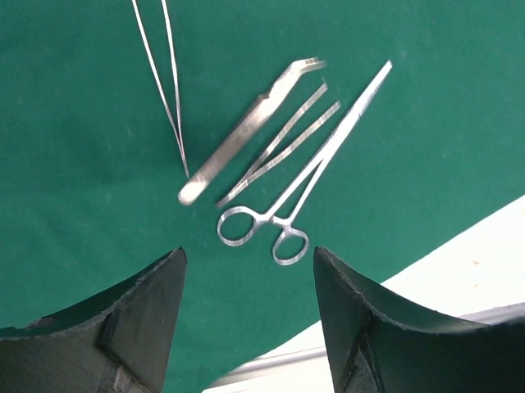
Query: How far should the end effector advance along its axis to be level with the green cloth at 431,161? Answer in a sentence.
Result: The remaining forward travel before the fingers are even with the green cloth at 431,161 is 4.0 in.
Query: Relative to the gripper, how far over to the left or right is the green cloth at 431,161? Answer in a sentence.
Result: Laterally, the green cloth at 431,161 lies away from the gripper tips by 5.3 in right.
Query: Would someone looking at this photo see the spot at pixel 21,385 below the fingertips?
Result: Yes.
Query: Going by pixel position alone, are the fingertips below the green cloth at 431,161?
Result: Yes.
